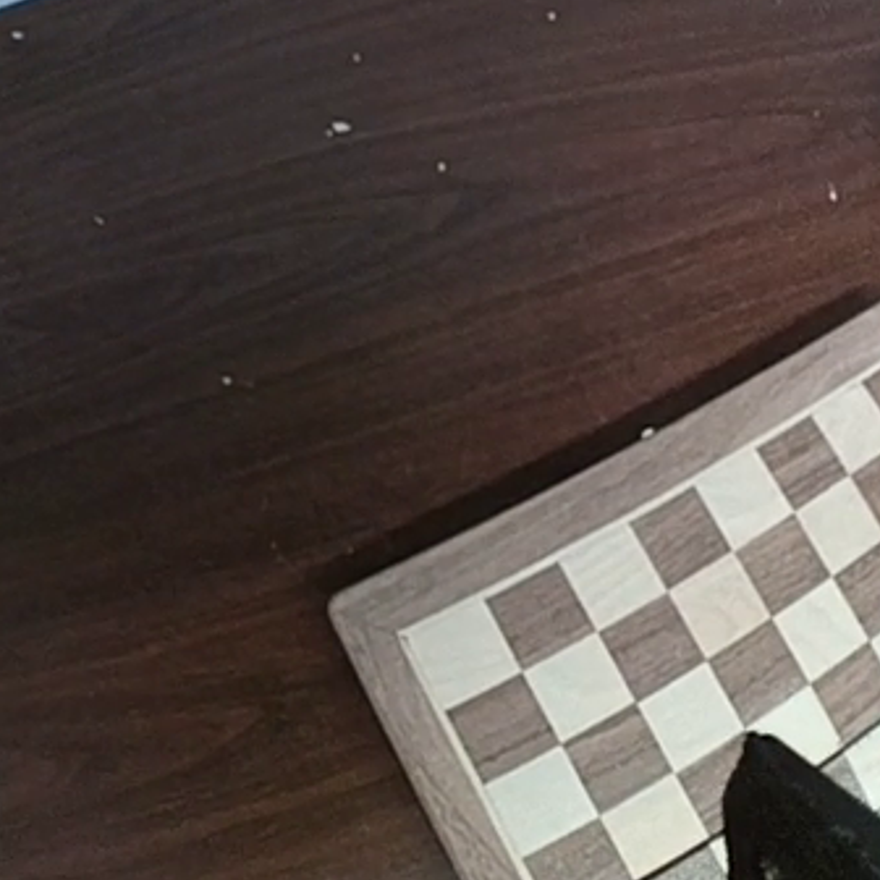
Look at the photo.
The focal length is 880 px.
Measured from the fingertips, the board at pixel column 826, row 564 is 27 cm away.
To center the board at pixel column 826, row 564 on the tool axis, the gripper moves 18 cm to the right and 11 cm down.
